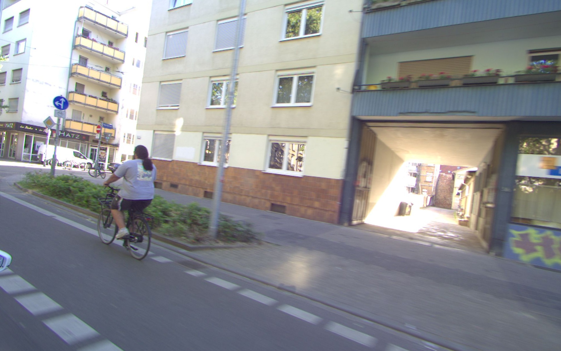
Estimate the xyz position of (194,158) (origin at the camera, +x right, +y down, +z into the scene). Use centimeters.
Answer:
(-447, -124, 1483)

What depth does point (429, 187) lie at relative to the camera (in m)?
61.7

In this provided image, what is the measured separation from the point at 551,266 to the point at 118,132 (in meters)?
35.7

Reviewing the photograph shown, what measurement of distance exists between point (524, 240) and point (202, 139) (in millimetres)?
13172

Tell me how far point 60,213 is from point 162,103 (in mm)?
10064

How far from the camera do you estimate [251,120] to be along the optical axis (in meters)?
13.1

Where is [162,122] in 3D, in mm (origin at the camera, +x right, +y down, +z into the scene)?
(-6736, -3288, 16291)

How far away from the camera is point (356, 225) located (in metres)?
11.2

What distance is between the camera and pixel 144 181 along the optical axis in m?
4.78

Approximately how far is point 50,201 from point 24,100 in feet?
82.5

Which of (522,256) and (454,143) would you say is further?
(454,143)

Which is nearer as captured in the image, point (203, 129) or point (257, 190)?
point (257, 190)

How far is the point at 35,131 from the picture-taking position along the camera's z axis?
2720cm

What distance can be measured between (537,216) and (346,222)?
5.47 metres

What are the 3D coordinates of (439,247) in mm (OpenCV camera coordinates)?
(4717, 1847, 8618)

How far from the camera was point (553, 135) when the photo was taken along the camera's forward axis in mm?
7834

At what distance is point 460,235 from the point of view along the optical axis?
13135 millimetres

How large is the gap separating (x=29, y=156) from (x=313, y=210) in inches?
1190

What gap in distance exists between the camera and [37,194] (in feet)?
32.1

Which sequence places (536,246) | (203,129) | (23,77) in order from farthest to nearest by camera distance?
1. (23,77)
2. (203,129)
3. (536,246)

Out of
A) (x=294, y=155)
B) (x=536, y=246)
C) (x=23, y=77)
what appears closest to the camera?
(x=536, y=246)

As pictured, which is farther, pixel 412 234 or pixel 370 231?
pixel 412 234

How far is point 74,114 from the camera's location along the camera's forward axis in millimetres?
30268
